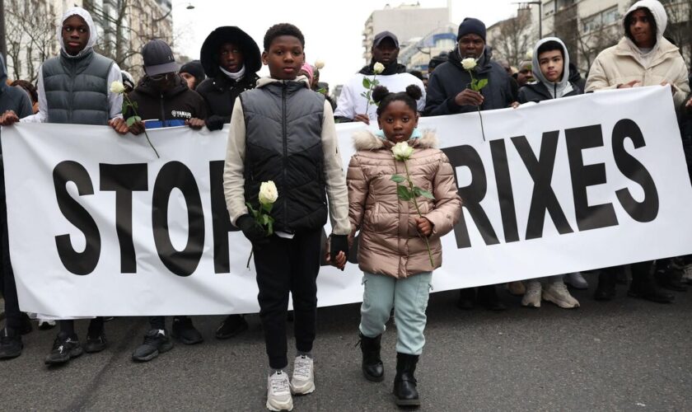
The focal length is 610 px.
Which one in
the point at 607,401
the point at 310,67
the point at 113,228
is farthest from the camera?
the point at 310,67

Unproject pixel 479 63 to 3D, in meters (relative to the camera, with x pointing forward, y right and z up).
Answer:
(4.59, 1.00, 1.07)

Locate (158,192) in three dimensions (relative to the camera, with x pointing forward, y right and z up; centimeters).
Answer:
(420, -128, 9)

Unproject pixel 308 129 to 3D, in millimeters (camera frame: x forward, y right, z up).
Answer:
(2994, -183, 372)

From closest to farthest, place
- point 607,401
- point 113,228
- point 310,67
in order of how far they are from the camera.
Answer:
point 607,401 → point 113,228 → point 310,67

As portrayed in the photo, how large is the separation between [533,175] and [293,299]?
2240 millimetres

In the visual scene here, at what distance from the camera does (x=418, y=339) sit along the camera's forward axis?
3086 mm

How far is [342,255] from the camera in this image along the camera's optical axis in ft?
9.82

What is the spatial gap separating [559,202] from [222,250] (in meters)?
2.48

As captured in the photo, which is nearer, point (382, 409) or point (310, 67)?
point (382, 409)

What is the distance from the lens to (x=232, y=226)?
13.8ft

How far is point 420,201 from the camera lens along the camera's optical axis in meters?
3.14

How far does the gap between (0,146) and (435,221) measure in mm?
3125

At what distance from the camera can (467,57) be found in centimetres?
459

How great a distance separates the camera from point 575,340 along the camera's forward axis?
12.4 ft

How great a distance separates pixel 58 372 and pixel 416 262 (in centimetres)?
221

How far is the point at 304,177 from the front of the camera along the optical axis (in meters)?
2.97

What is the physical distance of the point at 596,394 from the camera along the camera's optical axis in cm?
304

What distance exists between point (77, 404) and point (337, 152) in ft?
6.06

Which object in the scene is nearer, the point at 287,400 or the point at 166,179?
the point at 287,400

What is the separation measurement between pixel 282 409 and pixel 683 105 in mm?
3814

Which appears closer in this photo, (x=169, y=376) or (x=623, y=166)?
(x=169, y=376)

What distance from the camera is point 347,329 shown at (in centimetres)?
420
